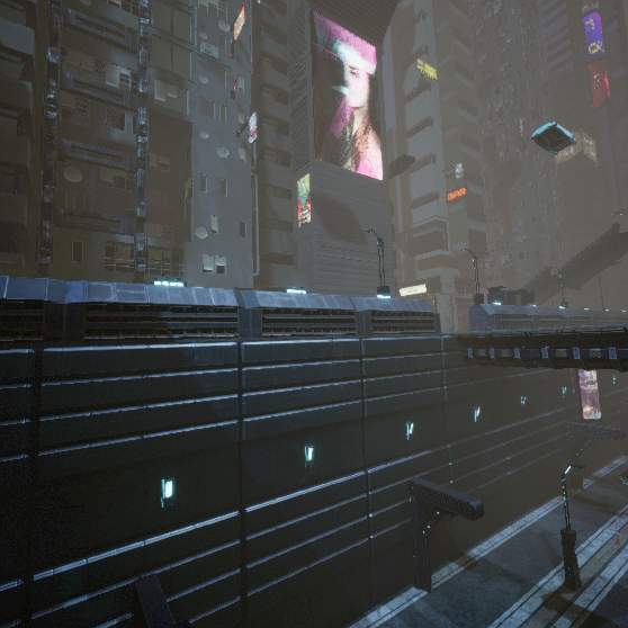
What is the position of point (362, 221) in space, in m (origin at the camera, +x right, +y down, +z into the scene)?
(4.56, -8.62, 32.96)

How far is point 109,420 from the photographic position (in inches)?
438

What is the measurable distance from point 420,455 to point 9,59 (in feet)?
95.7

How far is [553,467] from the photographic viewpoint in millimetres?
26648

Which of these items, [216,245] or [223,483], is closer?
[223,483]

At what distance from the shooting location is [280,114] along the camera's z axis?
3246 cm

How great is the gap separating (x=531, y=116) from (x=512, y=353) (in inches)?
2524

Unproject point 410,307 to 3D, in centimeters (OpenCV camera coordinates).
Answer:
(542, -37, 2007)

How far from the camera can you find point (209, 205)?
26.5 m

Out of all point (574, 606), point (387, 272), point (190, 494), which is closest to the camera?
point (190, 494)

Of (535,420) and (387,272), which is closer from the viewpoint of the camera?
(535,420)

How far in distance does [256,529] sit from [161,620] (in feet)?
14.3

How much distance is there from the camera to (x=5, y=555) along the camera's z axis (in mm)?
9789

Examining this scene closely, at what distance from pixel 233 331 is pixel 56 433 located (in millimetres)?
6186

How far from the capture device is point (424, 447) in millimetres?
19059

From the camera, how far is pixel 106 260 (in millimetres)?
23446

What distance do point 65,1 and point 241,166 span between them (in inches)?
546

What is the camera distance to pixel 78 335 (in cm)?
1121

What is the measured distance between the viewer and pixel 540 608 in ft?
51.7

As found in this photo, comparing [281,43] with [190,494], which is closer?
[190,494]

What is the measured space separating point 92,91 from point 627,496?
4567 cm

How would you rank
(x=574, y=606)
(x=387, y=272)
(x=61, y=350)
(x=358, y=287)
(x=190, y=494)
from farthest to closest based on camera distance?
(x=387, y=272), (x=358, y=287), (x=574, y=606), (x=190, y=494), (x=61, y=350)

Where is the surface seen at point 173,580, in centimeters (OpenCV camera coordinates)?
(-442, 841, 1175)
